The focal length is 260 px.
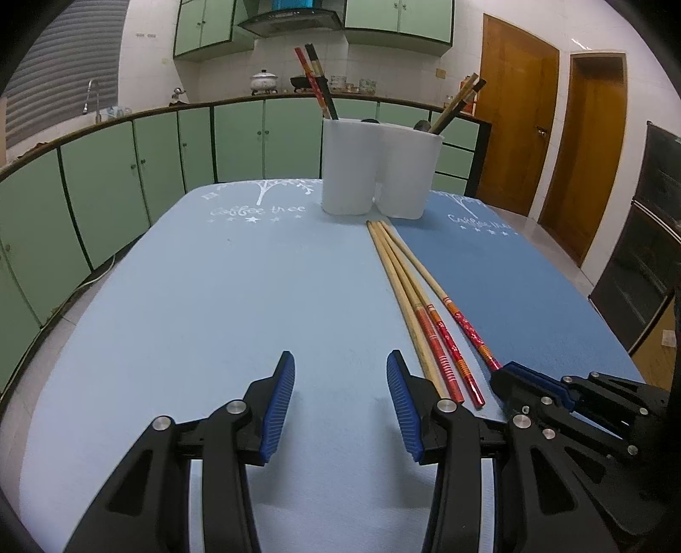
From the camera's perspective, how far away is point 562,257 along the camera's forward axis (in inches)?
60.99

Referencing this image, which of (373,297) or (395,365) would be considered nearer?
(395,365)

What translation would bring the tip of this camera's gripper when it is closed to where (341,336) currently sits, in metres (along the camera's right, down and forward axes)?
(0.000, -0.004, 0.041)

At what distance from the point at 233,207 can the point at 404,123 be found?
66.09 inches

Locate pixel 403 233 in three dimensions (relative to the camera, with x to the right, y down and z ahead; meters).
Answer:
(0.075, -0.067, 0.303)

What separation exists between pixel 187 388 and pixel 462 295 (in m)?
0.23

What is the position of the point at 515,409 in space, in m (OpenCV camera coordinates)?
(0.101, 0.070, 0.115)

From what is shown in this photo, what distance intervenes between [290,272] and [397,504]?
19.0 cm

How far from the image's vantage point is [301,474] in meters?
0.10

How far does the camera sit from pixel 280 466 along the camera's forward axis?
0.10 metres

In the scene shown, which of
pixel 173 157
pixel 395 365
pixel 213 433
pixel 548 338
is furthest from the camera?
pixel 173 157

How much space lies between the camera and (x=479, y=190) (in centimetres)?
220.2

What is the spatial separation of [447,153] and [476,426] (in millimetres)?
1971

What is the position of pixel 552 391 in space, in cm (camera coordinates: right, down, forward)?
(11.8, 5.7, 10.2)

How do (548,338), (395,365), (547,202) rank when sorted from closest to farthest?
(395,365) → (548,338) → (547,202)

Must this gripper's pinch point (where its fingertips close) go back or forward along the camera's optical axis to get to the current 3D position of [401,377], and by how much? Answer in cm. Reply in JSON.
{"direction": "back", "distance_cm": 3.2}

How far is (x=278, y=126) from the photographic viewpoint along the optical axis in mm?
1628

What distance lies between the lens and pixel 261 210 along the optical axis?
0.33 m

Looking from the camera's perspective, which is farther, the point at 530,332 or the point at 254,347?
the point at 530,332

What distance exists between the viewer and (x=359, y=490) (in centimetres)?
9.5

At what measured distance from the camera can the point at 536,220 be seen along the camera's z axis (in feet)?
7.02

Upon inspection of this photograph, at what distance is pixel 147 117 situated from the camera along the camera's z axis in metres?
0.94

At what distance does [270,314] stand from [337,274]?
0.07 metres

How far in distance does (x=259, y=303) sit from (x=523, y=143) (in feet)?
9.29

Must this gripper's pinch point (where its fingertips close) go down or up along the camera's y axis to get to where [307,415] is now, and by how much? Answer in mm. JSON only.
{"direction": "down", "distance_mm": 32}

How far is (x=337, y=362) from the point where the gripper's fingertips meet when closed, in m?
0.03

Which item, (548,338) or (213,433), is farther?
(548,338)
